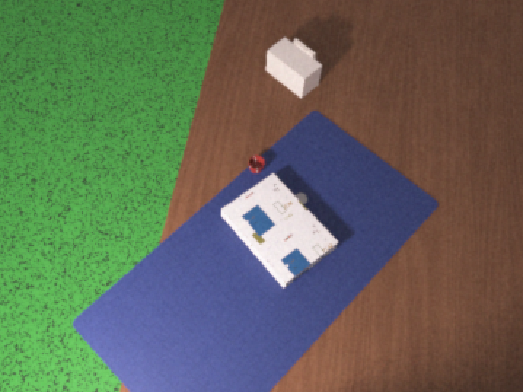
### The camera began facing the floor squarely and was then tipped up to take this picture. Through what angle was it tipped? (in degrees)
roughly 28 deg

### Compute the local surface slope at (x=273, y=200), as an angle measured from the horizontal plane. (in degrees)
roughly 0 deg

